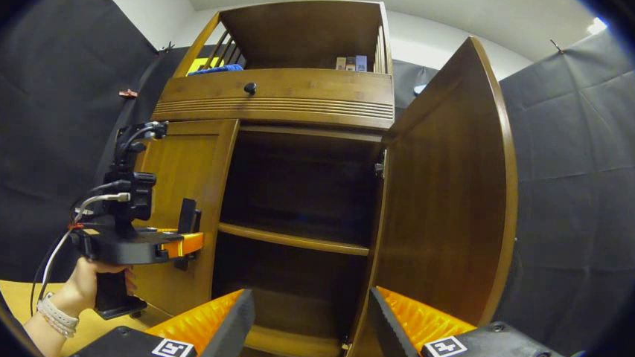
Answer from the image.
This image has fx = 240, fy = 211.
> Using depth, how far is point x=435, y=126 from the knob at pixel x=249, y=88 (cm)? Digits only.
36.0
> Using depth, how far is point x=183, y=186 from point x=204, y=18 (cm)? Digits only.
217.9
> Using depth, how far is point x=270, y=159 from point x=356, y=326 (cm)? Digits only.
61.4
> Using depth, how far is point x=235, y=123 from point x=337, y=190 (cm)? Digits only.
42.4
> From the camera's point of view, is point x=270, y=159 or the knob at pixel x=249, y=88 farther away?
point x=270, y=159
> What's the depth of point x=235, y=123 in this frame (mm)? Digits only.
424
